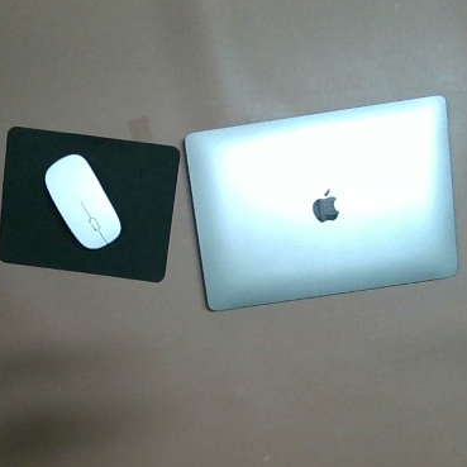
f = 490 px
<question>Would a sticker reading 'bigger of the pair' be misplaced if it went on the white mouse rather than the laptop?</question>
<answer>yes</answer>
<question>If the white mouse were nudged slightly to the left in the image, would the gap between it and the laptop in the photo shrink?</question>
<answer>no</answer>
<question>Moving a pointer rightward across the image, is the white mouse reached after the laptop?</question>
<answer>no</answer>
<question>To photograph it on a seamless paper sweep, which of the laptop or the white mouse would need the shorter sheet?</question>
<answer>the white mouse</answer>
